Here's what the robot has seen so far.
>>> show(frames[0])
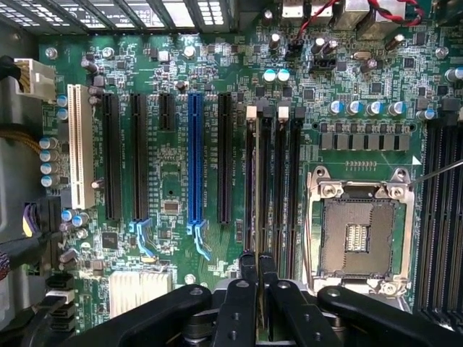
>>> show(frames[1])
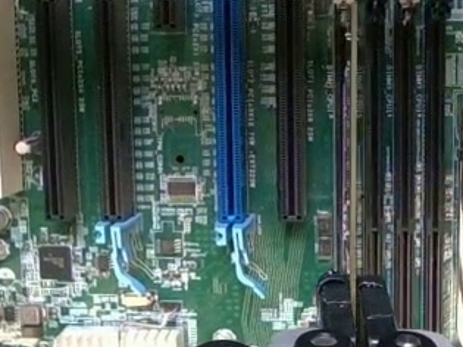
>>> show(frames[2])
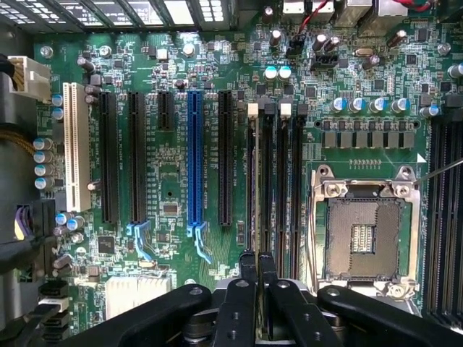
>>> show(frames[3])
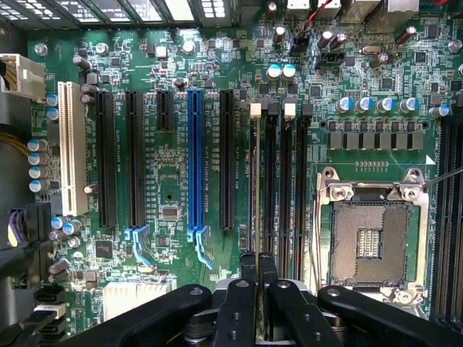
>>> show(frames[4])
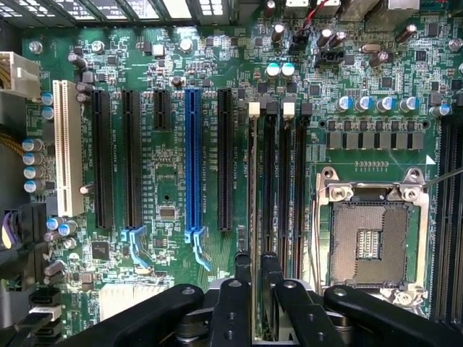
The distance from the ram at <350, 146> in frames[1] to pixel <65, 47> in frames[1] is 10.4 cm.
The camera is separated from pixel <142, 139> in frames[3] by 19.2 cm.
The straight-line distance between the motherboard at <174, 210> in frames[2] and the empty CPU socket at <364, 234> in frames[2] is 13.4 cm.
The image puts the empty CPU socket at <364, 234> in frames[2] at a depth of 19.7 cm.
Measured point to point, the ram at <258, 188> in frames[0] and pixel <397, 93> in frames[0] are 11.6 cm apart.
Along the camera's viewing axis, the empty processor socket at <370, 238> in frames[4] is 18.8 cm out.
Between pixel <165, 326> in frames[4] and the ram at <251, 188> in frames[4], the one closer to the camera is pixel <165, 326> in frames[4].
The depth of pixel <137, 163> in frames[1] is 21.2 cm.
